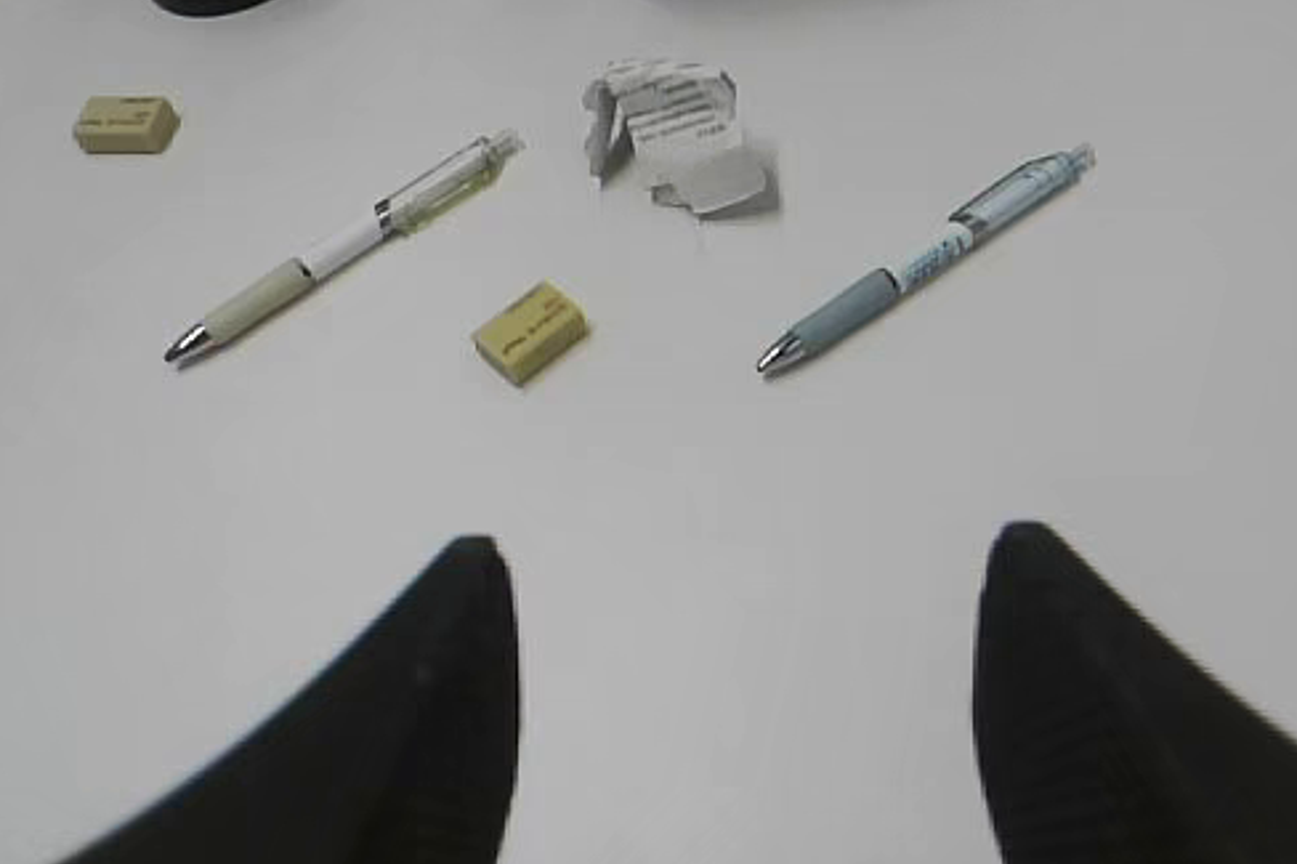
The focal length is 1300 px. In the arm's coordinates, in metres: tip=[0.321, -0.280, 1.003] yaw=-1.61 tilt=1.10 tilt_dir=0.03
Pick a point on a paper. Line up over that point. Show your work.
Paper: at (673, 134)
Where the gripper would land: below the image
Offset right in the image ≈ -0.046 m
Offset up in the image ≈ 0.284 m
Image right, in the arm's axes = (cos(yaw), sin(yaw)) = (cos(-1.61), sin(-1.61)) = (-0.039, -0.999)
Image up, in the arm's axes = (-sin(yaw), cos(yaw)) = (0.999, -0.039)
Move = offset right × image right + offset up × image up = -0.046 × (-0.039, -0.999) + 0.284 × (0.999, -0.039) = (0.286, 0.035) m
Goal = tip + move = (0.321, -0.280) + (0.286, 0.035) = (0.607, -0.245) m
Distance to move = √(0.286² + 0.035²) = 0.288 m
Lined up to begin with (within 0.02 m)? 0.288 ≥ 0.02, so no
